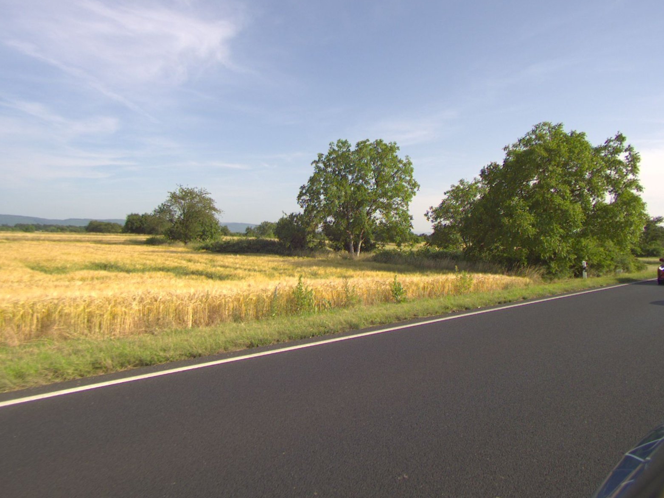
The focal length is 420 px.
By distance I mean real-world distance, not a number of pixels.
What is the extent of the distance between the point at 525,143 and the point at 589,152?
4.11m

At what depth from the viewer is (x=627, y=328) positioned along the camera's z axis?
8348mm

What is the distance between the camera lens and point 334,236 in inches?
1898

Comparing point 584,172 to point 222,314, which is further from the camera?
point 584,172

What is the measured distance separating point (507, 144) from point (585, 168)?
5.99 metres

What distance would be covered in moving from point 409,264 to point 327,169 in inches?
579

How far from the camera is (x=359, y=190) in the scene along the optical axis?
35.1m

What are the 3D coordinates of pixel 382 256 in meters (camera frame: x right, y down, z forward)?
(3.81, 0.58, 32.81)

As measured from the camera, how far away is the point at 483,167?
100.0ft

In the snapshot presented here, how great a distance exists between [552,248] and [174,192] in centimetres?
4797

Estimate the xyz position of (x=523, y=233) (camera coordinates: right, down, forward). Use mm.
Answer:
(10458, -816, 23984)

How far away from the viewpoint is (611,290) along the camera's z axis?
1603 centimetres

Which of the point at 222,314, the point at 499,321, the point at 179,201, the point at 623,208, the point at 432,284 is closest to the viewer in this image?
the point at 499,321

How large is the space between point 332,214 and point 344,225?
186 centimetres

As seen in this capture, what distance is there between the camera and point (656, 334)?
7749 mm

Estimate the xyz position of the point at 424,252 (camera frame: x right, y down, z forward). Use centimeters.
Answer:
(722, 27, 3380)

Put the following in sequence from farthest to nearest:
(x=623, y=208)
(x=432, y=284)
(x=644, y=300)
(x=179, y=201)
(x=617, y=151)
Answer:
(x=179, y=201) → (x=617, y=151) → (x=623, y=208) → (x=432, y=284) → (x=644, y=300)

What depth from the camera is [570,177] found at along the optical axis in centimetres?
2652

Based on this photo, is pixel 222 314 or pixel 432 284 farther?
pixel 432 284

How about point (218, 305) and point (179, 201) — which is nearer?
point (218, 305)

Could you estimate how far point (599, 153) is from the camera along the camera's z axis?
26.9 meters

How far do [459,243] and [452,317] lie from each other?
31.7 m

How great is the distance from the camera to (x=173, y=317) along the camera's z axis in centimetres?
889
